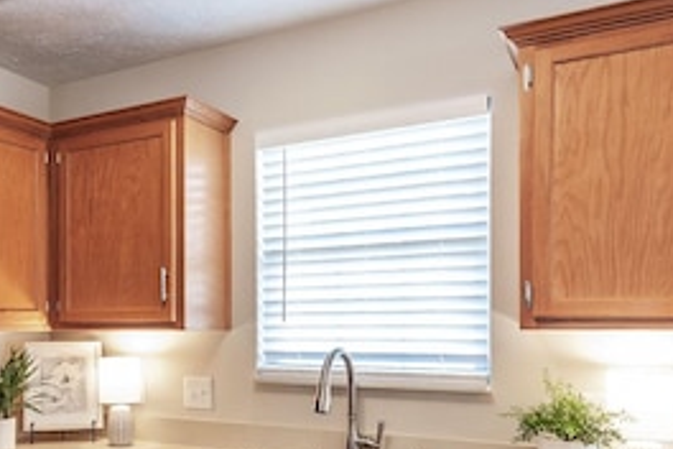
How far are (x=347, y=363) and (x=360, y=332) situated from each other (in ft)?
0.64

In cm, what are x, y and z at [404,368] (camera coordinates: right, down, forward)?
(22, 49, 253)

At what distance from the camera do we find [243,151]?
2.87m

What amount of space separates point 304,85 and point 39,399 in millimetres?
1565

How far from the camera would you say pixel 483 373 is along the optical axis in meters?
2.43

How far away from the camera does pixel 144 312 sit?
2.56m

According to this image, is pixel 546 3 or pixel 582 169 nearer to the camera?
pixel 582 169

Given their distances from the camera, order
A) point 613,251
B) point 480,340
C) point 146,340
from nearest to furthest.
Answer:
point 613,251 < point 480,340 < point 146,340

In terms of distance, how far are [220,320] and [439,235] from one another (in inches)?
33.5

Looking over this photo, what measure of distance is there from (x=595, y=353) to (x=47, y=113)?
245 centimetres

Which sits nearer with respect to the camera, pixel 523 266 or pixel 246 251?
pixel 523 266

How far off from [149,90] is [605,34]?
175cm

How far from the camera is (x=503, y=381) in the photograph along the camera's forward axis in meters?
2.40

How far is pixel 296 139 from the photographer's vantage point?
2.79 metres

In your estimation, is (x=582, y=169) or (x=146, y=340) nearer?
(x=582, y=169)

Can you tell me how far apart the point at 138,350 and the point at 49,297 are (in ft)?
1.40

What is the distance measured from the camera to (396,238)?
2620 millimetres

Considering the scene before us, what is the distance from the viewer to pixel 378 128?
2.68 meters

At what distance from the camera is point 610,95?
208 cm

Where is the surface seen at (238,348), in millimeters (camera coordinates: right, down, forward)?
(-381, 476, 2770)

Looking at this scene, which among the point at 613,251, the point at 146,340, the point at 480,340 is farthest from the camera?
the point at 146,340

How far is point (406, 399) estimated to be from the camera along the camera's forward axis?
8.19 feet

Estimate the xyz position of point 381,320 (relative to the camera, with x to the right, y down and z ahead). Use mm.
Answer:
(142, 339, 2598)
